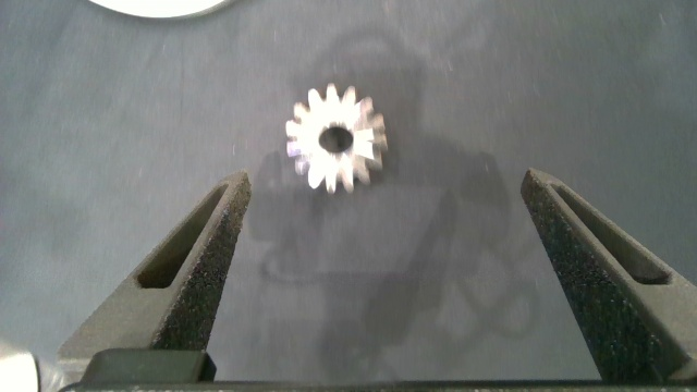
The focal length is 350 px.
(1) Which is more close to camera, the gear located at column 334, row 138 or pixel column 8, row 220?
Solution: the gear located at column 334, row 138
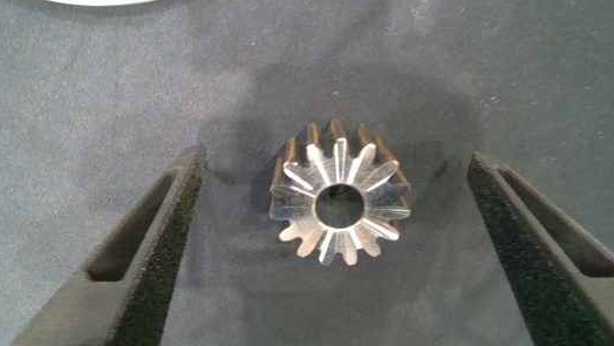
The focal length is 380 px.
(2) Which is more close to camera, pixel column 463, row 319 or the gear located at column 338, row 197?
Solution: the gear located at column 338, row 197
